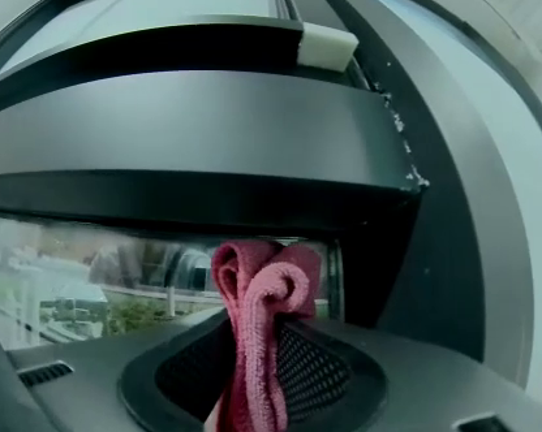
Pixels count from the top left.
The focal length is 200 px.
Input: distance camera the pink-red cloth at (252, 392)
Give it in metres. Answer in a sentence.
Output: The pink-red cloth at (252, 392) is at a depth of 0.08 metres.
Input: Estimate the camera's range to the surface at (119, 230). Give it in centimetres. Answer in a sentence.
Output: Relative to the camera, the surface at (119, 230) sits at a depth of 12 centimetres.
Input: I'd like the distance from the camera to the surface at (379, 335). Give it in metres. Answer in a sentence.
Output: Along the camera's viewing axis, the surface at (379, 335) is 0.07 metres out.
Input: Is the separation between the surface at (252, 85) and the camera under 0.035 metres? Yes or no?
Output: No.
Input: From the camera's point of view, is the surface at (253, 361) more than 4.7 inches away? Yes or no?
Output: No.
